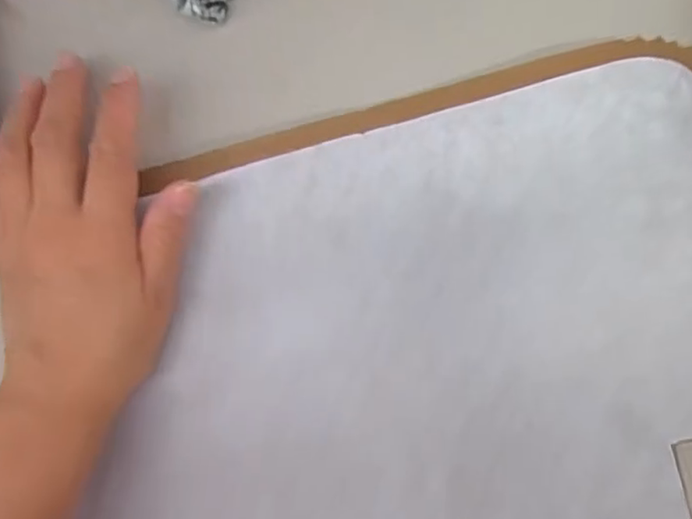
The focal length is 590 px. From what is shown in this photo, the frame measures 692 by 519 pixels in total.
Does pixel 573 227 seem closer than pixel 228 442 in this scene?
Yes

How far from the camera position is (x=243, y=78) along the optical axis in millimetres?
305

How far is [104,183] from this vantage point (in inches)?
10.69

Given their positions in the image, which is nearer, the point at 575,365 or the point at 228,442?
the point at 575,365

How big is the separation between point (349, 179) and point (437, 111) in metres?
0.053

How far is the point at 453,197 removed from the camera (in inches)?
11.02

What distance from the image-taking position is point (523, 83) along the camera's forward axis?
27.5 cm

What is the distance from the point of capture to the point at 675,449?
10.02 inches

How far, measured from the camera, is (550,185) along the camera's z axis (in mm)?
271

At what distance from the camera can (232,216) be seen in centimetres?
28.9

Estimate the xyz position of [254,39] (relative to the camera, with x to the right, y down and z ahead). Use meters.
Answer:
(-0.043, -0.108, 0.302)

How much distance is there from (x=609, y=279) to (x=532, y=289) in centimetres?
3.5

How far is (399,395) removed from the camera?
11.00 inches

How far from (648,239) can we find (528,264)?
5.5 centimetres

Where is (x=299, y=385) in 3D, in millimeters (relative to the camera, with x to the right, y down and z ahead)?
(-21, 63, 288)

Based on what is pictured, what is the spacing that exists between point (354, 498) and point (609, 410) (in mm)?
129

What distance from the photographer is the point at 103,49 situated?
305 millimetres

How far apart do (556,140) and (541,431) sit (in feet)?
0.450

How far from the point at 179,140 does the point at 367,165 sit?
3.75 inches

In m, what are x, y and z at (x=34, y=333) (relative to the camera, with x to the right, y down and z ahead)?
(-0.135, 0.033, 0.269)
